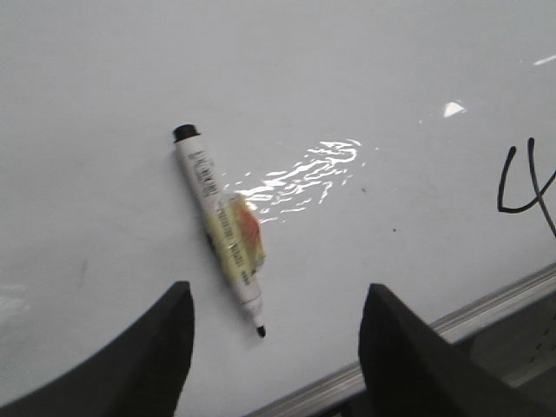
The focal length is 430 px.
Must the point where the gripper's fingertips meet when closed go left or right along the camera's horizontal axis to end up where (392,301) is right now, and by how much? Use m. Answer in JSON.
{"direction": "right", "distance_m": 0.027}

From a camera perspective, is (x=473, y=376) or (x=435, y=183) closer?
(x=473, y=376)

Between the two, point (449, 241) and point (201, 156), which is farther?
point (449, 241)

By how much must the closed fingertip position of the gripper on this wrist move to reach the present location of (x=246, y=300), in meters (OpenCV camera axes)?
(-0.018, 0.028, 0.126)

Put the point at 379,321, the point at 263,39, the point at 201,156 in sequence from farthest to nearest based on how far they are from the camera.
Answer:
the point at 263,39 → the point at 201,156 → the point at 379,321

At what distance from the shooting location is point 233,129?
26.0 centimetres

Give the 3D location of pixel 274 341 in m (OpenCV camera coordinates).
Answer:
(-0.002, 0.096, 0.273)

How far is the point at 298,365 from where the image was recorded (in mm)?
277

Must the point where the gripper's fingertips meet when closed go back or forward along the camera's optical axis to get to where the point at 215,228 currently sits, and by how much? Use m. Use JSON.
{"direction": "forward", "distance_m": 0.119}

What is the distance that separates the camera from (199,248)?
0.26 m

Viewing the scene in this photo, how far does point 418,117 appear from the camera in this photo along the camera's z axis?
0.28 metres

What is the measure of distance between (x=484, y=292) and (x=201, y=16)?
0.851ft

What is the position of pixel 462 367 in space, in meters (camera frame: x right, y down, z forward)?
(0.032, 0.031, 0.076)

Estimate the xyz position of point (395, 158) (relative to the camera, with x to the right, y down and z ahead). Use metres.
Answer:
(0.077, -0.021, 0.281)

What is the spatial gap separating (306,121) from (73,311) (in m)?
0.18

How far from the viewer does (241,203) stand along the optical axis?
0.838ft

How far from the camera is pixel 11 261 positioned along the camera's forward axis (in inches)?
9.46

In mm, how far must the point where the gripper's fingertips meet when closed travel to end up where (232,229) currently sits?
125

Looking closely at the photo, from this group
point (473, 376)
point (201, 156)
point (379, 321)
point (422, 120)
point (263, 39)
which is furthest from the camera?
point (422, 120)

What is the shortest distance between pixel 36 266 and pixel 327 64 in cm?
20.8

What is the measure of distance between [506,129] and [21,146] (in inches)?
11.95

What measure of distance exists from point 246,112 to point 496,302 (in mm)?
215

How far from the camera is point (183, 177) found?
0.26 meters

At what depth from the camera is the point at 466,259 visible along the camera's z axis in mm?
295

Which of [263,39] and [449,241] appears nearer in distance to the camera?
[263,39]

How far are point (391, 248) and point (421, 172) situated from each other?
0.178 ft

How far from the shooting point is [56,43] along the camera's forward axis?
0.24 metres
